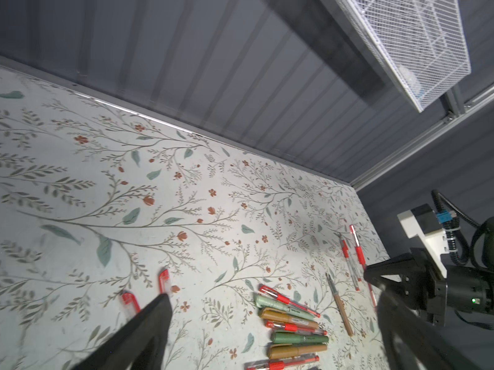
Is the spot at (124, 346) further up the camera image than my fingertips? No.
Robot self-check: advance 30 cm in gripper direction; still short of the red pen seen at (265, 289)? no
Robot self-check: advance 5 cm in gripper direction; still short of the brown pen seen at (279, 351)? yes
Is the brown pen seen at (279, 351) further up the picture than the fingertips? No.
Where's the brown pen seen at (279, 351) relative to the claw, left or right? Easy: right.
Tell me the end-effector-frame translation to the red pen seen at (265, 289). Measured from the fingertips in gripper coordinates, the red pen seen at (265, 289) lies 1.3 cm left, 23.6 cm down and 18.9 cm forward.
